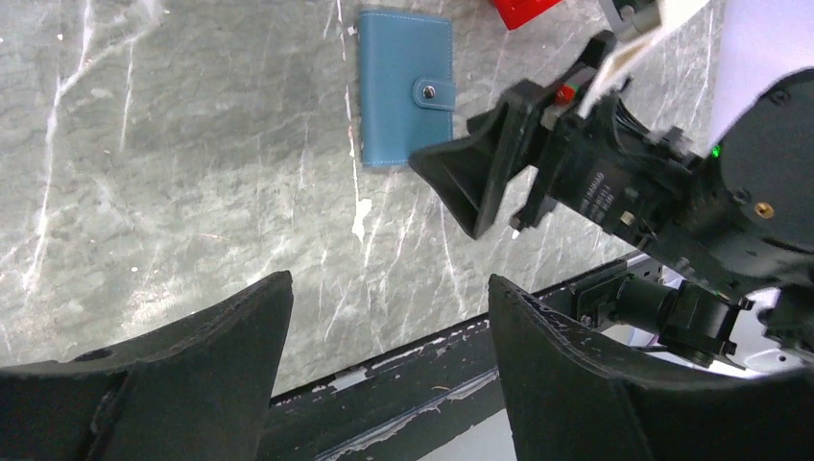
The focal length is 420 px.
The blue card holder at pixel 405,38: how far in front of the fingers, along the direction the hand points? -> around 21.1 centimetres
